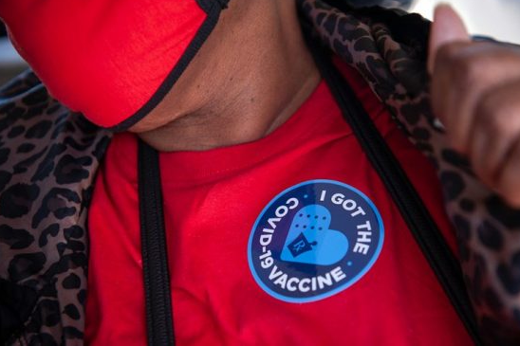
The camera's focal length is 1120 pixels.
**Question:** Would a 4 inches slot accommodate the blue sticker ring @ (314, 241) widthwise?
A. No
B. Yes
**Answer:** B

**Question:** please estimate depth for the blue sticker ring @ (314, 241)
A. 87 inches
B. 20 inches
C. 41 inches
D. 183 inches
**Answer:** B

